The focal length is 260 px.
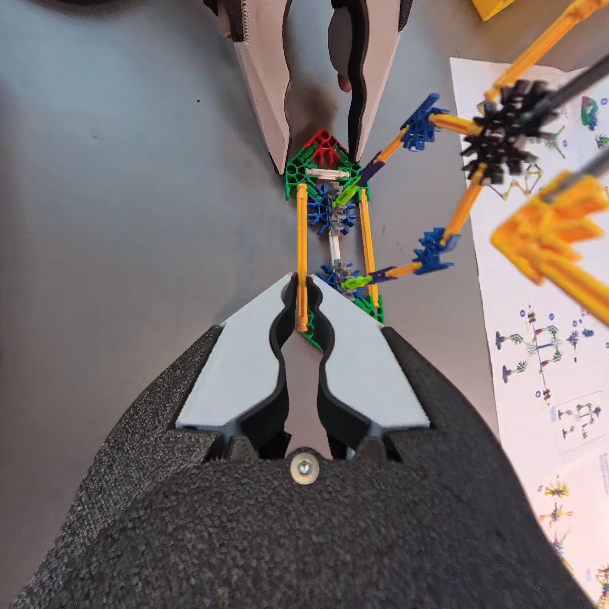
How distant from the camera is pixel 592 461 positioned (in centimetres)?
25.5

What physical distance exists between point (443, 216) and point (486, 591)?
0.23m

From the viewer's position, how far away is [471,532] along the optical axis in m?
0.04

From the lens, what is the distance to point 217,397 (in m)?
0.07

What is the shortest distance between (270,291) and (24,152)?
0.16 m

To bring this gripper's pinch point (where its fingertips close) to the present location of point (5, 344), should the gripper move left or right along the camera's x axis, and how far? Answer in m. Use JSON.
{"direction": "left", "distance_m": 0.158}

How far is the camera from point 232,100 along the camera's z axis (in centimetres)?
16.9

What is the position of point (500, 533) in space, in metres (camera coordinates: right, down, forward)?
(0.034, 0.039, 0.044)

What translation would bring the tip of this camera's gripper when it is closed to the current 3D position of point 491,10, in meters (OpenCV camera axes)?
(0.158, -0.234, 0.063)

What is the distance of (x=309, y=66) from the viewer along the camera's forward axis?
0.604 ft

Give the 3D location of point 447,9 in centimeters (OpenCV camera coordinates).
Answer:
(12.2, -25.2, 21.8)

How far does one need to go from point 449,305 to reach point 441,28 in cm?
23.4

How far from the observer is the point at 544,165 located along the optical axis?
0.798 feet

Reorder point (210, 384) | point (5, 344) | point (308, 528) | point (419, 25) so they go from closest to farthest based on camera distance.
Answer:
point (308, 528) < point (210, 384) < point (5, 344) < point (419, 25)

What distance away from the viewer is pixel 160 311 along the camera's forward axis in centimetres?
15.5

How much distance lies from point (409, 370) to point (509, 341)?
215 mm

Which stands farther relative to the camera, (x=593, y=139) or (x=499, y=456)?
(x=593, y=139)

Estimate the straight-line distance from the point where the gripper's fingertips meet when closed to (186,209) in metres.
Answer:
0.09

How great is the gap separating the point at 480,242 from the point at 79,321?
0.981 ft

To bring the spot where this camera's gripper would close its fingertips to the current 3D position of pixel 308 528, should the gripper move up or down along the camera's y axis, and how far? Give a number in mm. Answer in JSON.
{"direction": "down", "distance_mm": 53}

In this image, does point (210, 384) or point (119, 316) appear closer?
point (210, 384)

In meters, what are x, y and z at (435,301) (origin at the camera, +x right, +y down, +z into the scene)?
(0.108, -0.002, 0.210)

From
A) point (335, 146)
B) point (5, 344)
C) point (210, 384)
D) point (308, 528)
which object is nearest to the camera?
point (308, 528)

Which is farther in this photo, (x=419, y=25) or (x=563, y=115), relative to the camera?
(x=563, y=115)

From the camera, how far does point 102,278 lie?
0.15 m

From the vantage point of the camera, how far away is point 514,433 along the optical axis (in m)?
0.23
